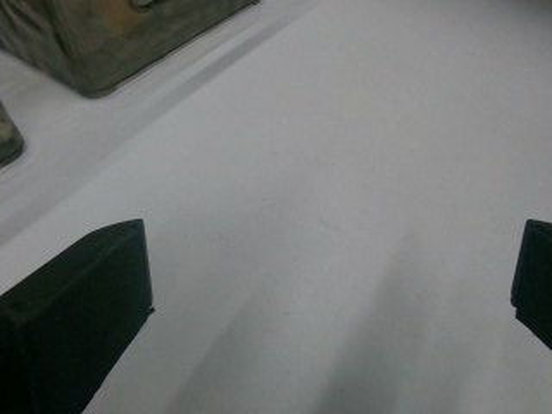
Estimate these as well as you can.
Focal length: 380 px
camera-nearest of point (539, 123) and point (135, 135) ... point (135, 135)
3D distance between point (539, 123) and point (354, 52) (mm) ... 117
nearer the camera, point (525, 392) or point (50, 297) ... point (50, 297)
